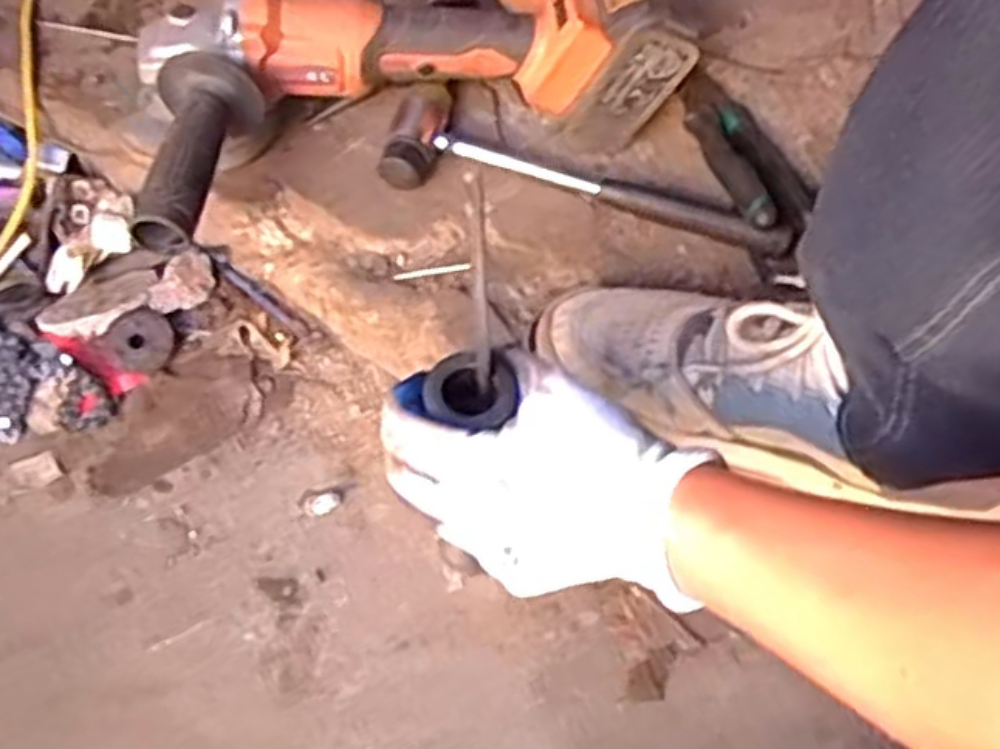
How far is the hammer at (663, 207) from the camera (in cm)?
64.1
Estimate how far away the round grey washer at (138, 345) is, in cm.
64.2
